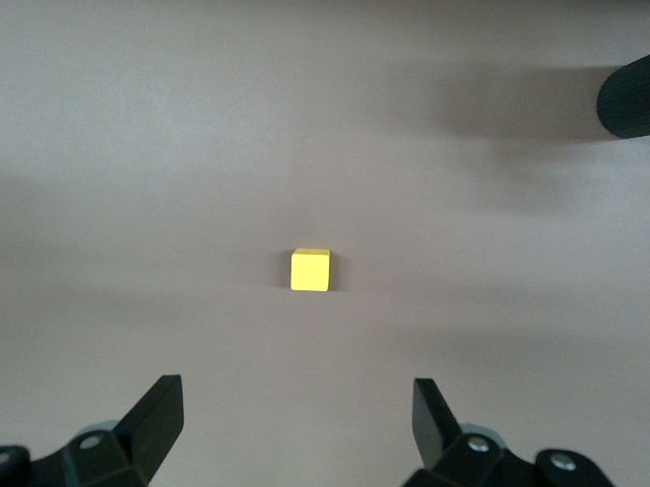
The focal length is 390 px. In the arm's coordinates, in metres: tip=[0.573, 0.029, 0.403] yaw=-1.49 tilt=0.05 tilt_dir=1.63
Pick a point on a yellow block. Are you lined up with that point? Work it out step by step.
Yellow block: at (310, 263)
Spot straight below the gripper: (329, 259)
Offset right in the image ≈ -0.025 m
Offset up in the image ≈ -0.004 m
Image right, in the arm's axes = (cos(yaw), sin(yaw)) = (cos(-1.49), sin(-1.49)) = (0.081, -0.997)
Image up, in the arm's axes = (-sin(yaw), cos(yaw)) = (0.997, 0.081)
Move = offset right * image right + offset up * image up = -0.025 * (0.081, -0.997) + (-0.004) * (0.997, 0.081) = (-0.006, 0.025) m
New position = tip + move = (0.573, 0.029) + (-0.006, 0.025) = (0.567, 0.054) m
Distance to move = sqrt((-0.006)^2 + 0.025^2) = 0.026 m
Lined up (within 0.02 m)? 0.026 >= 0.02, so no
